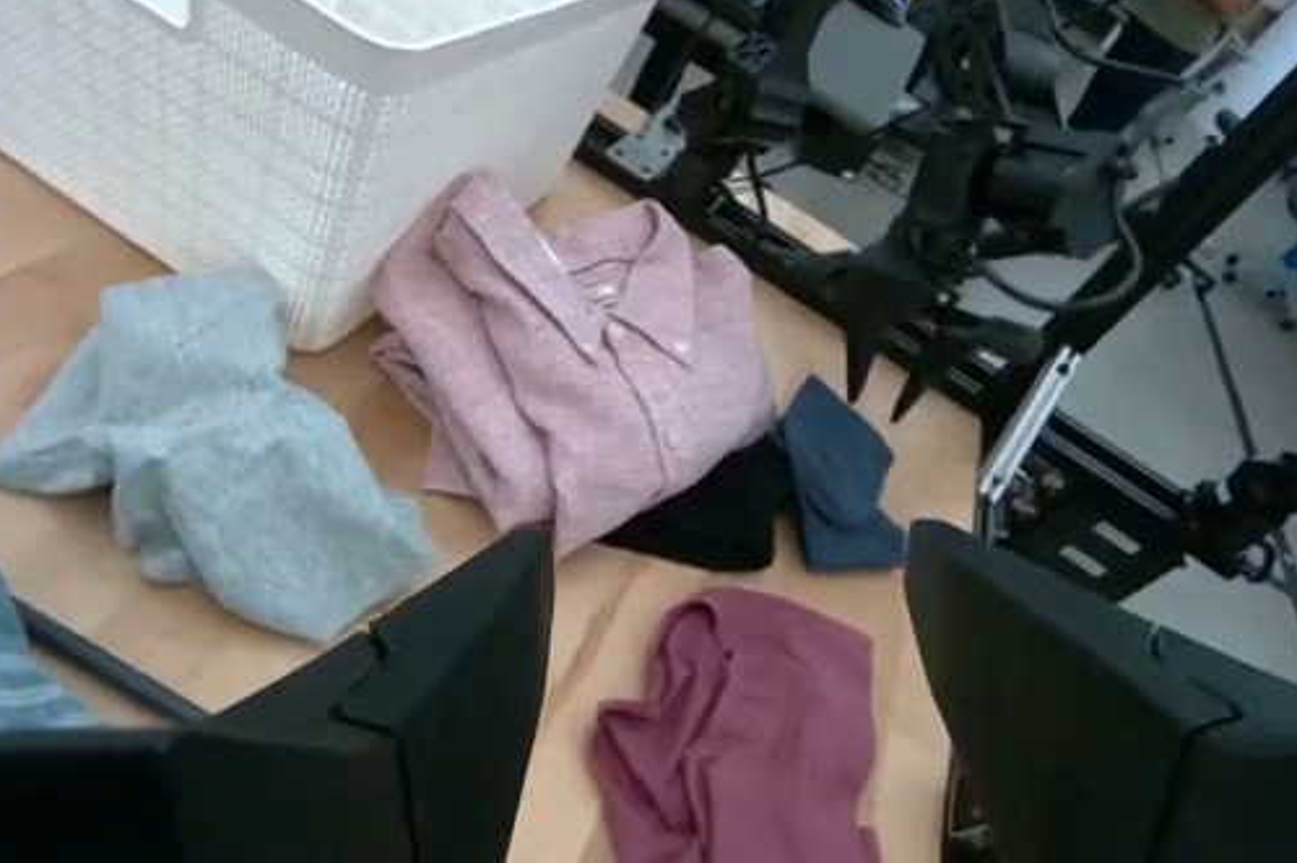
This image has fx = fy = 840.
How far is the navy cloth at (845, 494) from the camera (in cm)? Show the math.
Actual size ≈ 13.6 cm
Opposite edges: (826, 385), (859, 567)
Apparent size = √((859 − 826)² + (567 − 385)²) = 185 px
Depth = focal length × actual size / apparent size = 840 × 13.6 / 185 = 61.8 cm
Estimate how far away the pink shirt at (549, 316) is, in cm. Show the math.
Actual size ≈ 22.0 cm
Opposite edges: (470, 178), (656, 500)
Apparent size = √((656 − 470)² + (500 − 178)²) = 372 px
Depth = focal length × actual size / apparent size = 840 × 22.0 / 372 = 49.7 cm
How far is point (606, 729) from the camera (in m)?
0.42
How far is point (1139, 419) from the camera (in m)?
3.16
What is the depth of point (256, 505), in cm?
37.9
